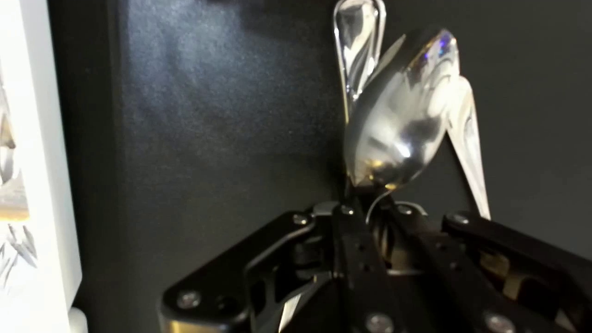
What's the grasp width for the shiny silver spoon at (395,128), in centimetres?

about 3.9 centimetres

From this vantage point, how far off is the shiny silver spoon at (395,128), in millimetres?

about 144 millimetres

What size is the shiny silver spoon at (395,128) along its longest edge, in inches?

about 2.9 inches

